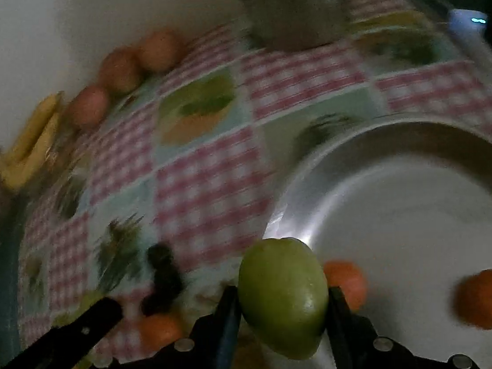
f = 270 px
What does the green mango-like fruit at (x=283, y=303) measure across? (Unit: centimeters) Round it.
4
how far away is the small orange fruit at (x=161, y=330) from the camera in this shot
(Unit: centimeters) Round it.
19
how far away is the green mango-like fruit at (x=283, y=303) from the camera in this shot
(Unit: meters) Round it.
0.10
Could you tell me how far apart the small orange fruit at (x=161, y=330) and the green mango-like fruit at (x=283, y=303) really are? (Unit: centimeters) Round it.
14
